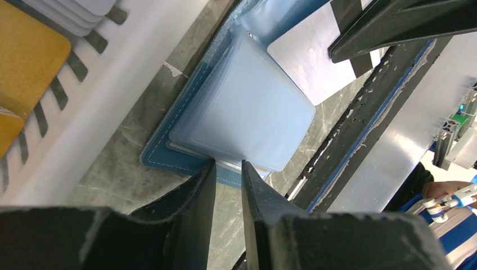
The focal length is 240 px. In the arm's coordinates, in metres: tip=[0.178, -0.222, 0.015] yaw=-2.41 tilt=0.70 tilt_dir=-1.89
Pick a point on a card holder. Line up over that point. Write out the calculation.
Card holder: pixel (246, 119)
Where the gripper would land: (227, 165)
Error right in the picture ≈ 0.010 m
Error up in the picture ≈ 0.032 m
Picture right, in the arm's axes = (cos(yaw), sin(yaw)) = (cos(-2.41), sin(-2.41)) = (-0.744, -0.668)
Picture up, in the arm's axes = (-sin(yaw), cos(yaw)) = (0.668, -0.744)
Move = error right * picture right + error up * picture up = 0.010 * (-0.744, -0.668) + 0.032 * (0.668, -0.744) = (0.014, -0.030) m
Target = tip + move = (0.178, -0.222) + (0.014, -0.030) = (0.192, -0.252) m
Length of the move = sqrt(0.014^2 + (-0.030)^2) = 0.033 m
Lined up before moving (within 0.02 m)? 0.033 >= 0.02, so no
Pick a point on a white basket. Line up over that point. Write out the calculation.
White basket: pixel (52, 154)
Where the gripper would land: (227, 165)
Error right in the picture ≈ -0.073 m
Error up in the picture ≈ 0.058 m
Picture right, in the arm's axes = (cos(yaw), sin(yaw)) = (cos(-2.41), sin(-2.41)) = (-0.744, -0.668)
Picture up, in the arm's axes = (-sin(yaw), cos(yaw)) = (0.668, -0.744)
Move = error right * picture right + error up * picture up = -0.073 * (-0.744, -0.668) + 0.058 * (0.668, -0.744) = (0.093, 0.006) m
Target = tip + move = (0.178, -0.222) + (0.093, 0.006) = (0.271, -0.216) m
Length of the move = sqrt(0.093^2 + 0.006^2) = 0.093 m
Lined up before moving (within 0.02 m)? 0.093 >= 0.02, so no
